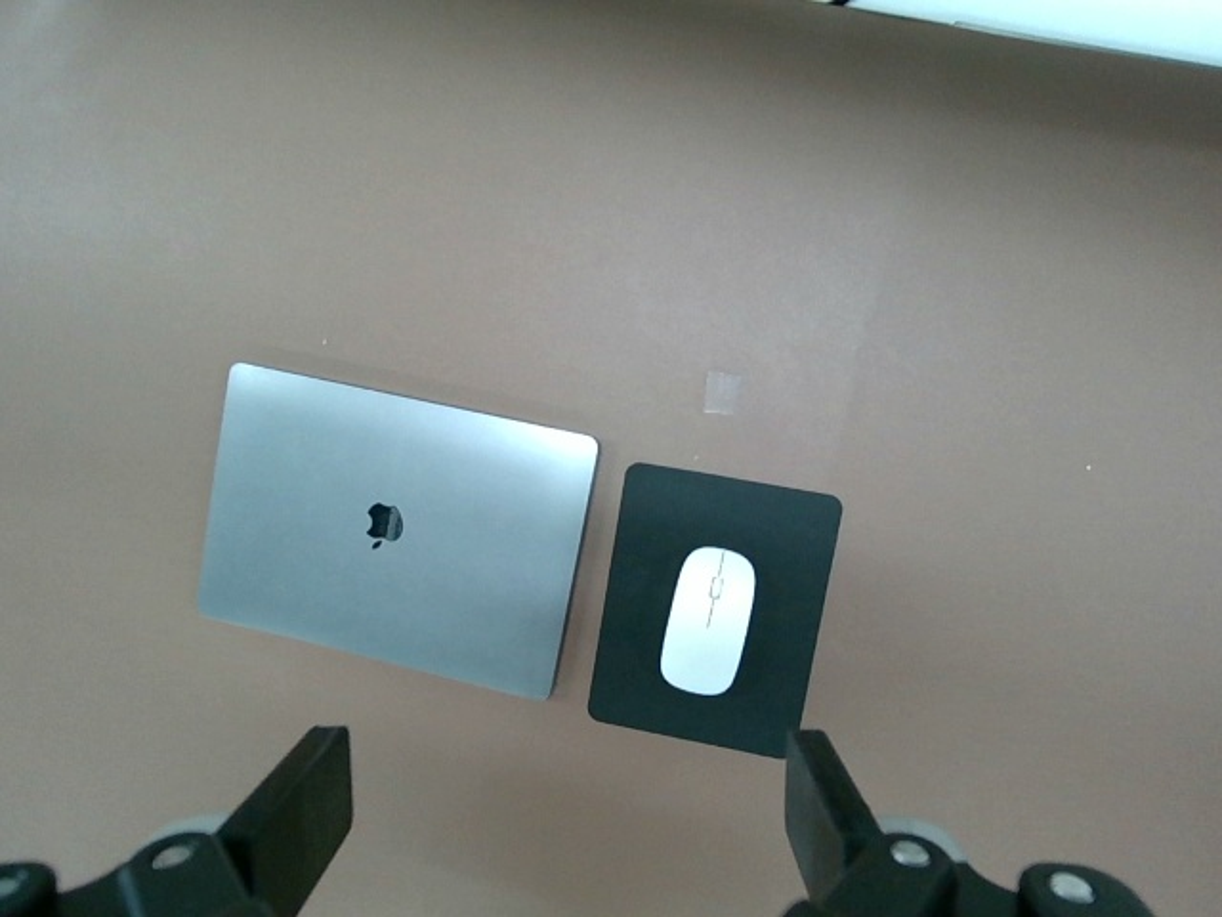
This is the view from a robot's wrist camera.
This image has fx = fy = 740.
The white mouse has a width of six centimetres.
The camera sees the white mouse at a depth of fifty-six centimetres.
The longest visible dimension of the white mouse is twelve centimetres.
